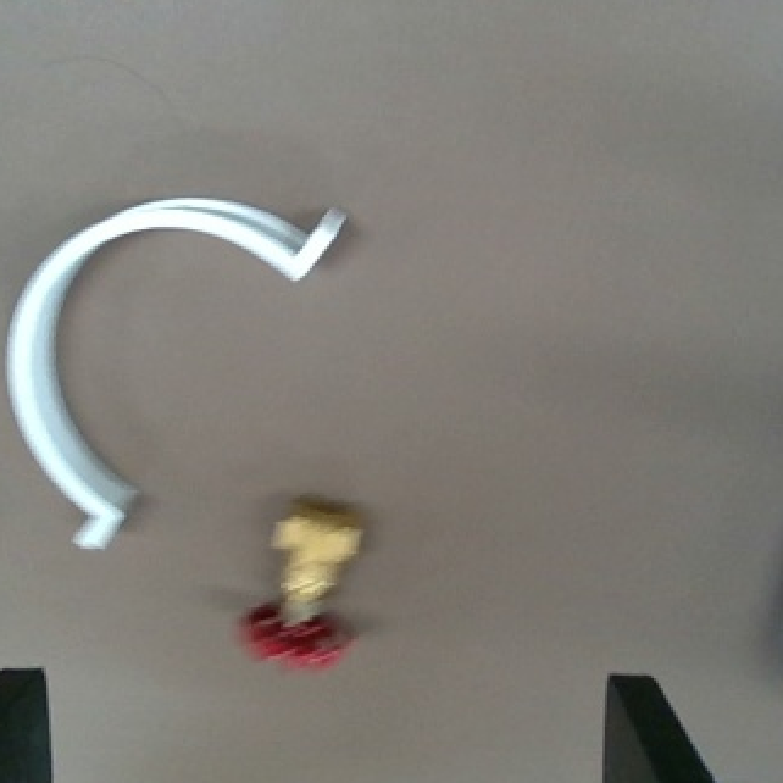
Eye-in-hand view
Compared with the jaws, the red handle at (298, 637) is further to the left in the image.
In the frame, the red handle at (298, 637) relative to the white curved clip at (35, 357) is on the right.
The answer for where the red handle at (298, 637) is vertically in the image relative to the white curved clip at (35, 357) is down.
